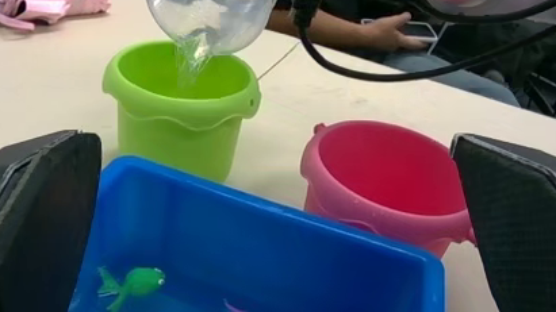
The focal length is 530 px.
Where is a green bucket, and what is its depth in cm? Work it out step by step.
Location: (184, 127)
Edge pixels: (103, 83), (240, 123)
Size in the image = sqrt((240 - 103)^2 + (123 - 83)^2) = 143 px
Actual size ≈ 9.7 cm
Depth = focal length * actual size / size in the image = 530 * 9.7 / 143 = 36.0 cm
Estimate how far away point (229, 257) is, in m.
0.301
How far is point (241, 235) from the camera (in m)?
0.293
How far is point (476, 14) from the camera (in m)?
0.326
